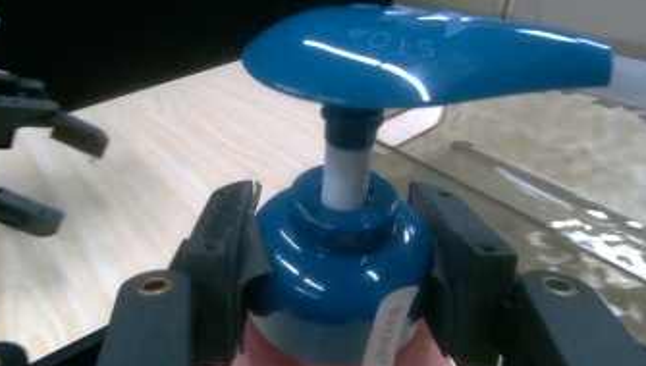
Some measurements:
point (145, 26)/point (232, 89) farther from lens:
Point (145, 26).
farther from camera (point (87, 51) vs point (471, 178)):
Point (87, 51).
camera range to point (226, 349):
6.6 cm.
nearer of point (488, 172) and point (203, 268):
Point (203, 268).
